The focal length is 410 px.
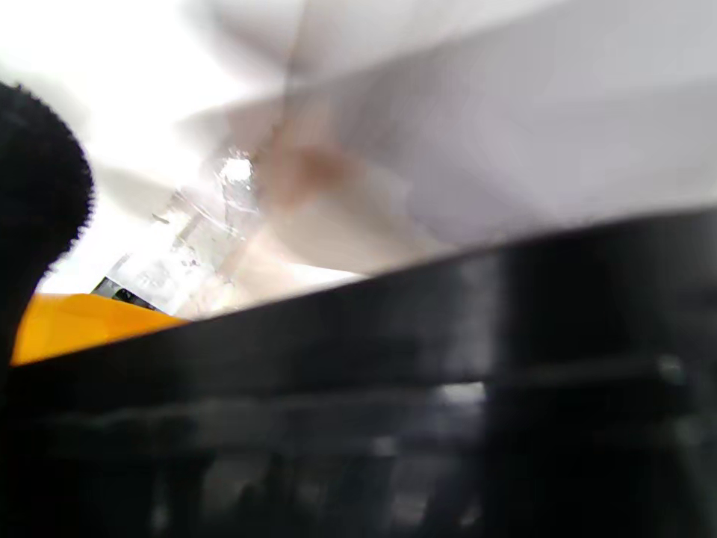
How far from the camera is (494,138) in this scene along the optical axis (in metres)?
0.09

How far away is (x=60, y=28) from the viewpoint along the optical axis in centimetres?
14.5

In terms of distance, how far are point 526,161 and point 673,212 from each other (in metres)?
0.03

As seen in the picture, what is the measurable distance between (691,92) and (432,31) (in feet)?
0.15

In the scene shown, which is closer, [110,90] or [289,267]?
[110,90]

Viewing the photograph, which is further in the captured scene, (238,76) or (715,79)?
(238,76)

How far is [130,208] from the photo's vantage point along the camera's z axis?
295mm

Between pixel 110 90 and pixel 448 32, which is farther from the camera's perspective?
pixel 110 90

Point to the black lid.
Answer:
[390, 358]

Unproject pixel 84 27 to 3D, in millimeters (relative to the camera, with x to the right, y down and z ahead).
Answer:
(-88, -78, 138)

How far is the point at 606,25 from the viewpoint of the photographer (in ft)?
0.20

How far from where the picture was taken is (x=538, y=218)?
102mm

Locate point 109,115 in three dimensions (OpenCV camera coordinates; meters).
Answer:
(-0.106, -0.065, 0.182)

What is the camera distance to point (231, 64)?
0.379ft

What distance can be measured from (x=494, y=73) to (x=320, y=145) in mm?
60

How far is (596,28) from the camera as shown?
0.06 m

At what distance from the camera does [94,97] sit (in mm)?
176

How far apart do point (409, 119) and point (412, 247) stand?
5.8 cm

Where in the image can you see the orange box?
(68, 323)
